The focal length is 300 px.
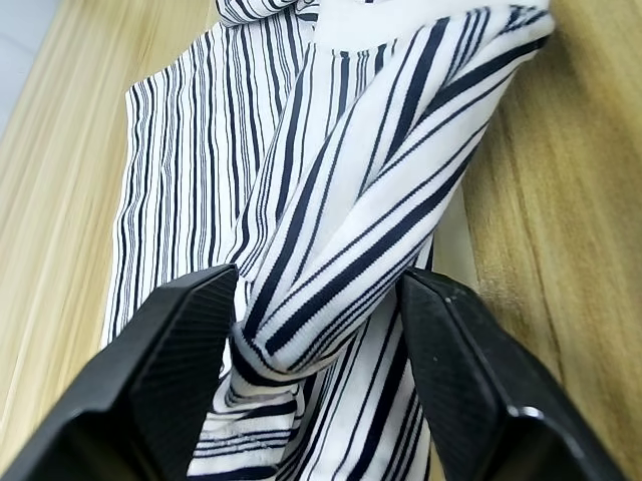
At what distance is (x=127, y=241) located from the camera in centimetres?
22.7

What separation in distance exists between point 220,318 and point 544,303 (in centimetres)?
9.3

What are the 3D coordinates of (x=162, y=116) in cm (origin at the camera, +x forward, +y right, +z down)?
(25.7, -13.6, -11.9)

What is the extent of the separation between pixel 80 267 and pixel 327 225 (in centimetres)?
27.3

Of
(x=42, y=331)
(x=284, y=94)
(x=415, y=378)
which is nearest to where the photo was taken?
(x=415, y=378)

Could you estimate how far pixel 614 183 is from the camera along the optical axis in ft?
0.287

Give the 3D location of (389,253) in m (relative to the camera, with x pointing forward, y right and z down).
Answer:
(0.084, 0.018, -0.001)

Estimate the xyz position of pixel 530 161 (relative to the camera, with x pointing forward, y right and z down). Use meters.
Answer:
(0.101, 0.069, -0.032)

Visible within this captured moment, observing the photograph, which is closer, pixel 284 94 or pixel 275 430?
pixel 275 430

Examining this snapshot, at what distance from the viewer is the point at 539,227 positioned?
0.095 metres

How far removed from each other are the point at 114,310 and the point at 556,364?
241mm

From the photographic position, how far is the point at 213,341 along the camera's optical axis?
78 millimetres

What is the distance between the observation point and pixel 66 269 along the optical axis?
0.911 feet

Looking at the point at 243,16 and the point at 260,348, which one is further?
the point at 243,16

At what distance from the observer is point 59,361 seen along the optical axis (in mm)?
234

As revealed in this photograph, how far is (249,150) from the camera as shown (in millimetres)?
180

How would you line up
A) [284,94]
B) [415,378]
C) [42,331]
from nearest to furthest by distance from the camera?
[415,378] < [284,94] < [42,331]

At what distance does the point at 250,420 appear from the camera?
9.4 cm

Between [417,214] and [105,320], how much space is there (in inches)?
8.82

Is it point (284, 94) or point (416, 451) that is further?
point (284, 94)

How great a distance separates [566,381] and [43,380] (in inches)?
13.17

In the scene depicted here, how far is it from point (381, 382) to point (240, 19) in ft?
0.840

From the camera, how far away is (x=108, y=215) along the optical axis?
0.262 m
